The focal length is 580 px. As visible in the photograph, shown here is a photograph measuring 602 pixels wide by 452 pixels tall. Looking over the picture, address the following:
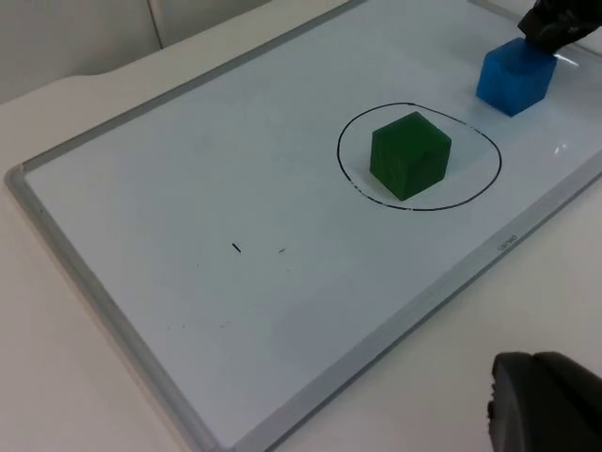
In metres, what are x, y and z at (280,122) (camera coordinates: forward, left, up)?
(0.611, 0.025, 0.120)

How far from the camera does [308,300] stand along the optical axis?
462 mm

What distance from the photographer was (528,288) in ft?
1.510

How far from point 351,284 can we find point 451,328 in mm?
84

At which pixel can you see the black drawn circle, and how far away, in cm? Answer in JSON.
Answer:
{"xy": [497, 162], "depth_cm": 55.1}

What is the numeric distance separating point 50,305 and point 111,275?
0.053 meters

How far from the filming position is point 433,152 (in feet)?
1.626

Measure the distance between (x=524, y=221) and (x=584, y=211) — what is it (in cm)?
5.6

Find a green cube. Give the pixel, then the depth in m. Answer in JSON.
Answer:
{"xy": [411, 155], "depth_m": 0.490}

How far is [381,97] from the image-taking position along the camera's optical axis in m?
0.628

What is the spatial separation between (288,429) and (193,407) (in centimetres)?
7.0

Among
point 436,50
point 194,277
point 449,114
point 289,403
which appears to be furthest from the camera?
point 436,50

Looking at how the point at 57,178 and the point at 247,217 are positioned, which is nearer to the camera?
the point at 247,217

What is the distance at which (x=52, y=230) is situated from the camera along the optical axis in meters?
0.531

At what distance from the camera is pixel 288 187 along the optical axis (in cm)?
54.7

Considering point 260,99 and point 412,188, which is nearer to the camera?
point 412,188

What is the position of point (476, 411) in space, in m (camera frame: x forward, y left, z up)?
(0.398, -0.117, -0.119)

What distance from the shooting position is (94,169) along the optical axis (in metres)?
0.583

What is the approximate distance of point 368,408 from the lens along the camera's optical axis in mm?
404

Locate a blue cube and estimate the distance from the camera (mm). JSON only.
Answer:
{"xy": [513, 76], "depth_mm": 577}
